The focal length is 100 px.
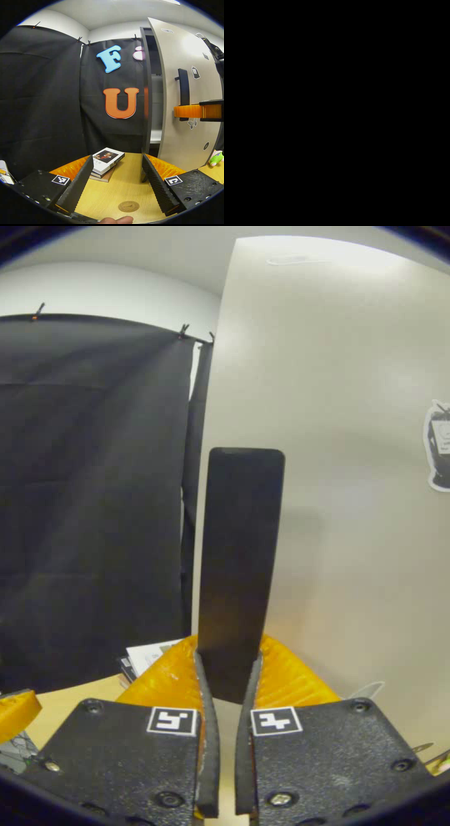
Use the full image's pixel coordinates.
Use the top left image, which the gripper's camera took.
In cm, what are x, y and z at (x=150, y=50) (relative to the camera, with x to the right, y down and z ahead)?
(26.2, -50.3, 54.4)

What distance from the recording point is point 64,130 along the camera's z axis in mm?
782

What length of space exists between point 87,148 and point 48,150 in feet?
1.380

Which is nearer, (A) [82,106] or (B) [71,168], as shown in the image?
(B) [71,168]

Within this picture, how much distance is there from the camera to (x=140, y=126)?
0.781 m

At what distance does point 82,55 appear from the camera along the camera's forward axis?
0.900 meters

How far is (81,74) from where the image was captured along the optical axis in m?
0.906

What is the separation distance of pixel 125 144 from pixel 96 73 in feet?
2.607

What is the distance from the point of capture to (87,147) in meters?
0.950

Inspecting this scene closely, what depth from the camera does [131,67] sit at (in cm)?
79.6

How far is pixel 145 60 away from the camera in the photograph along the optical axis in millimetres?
350

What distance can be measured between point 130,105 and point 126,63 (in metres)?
0.448

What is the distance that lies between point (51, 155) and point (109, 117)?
2.132ft

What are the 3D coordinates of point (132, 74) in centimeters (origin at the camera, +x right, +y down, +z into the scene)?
(17.7, -36.8, 79.4)

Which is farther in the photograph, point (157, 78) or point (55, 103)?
point (55, 103)

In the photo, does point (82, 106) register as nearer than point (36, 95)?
No

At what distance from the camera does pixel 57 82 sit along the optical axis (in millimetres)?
709
